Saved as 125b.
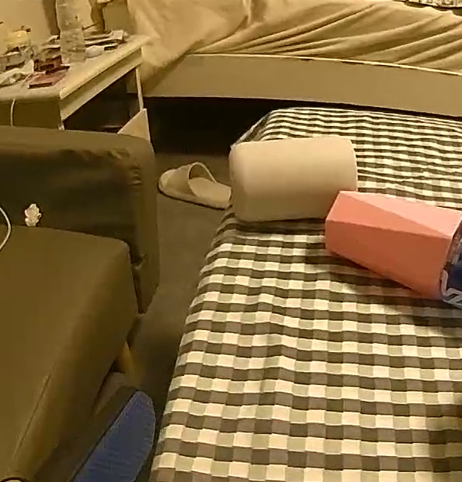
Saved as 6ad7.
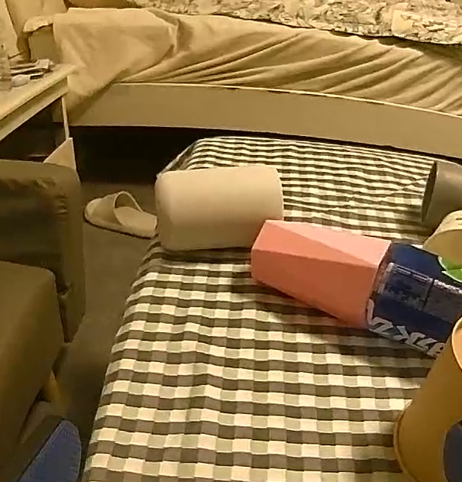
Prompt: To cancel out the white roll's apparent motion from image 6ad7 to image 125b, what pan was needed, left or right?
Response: right

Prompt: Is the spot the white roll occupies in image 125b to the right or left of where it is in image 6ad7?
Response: right

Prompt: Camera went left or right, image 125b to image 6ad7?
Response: right

